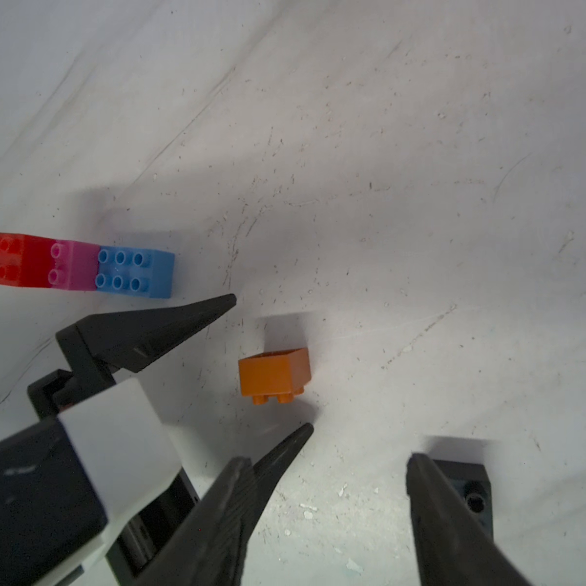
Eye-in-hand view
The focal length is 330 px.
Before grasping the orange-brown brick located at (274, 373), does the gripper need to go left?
Yes.
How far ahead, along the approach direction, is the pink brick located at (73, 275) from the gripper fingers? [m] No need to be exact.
0.14 metres.
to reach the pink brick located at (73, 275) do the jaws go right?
No.
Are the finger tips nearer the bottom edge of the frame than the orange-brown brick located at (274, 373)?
Yes.
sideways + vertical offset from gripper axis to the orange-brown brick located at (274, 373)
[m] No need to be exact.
0.03 metres left / 0.03 metres down.
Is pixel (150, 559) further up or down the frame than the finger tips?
Down.
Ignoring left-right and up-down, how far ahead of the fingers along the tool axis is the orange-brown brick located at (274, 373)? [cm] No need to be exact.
8 centimetres.
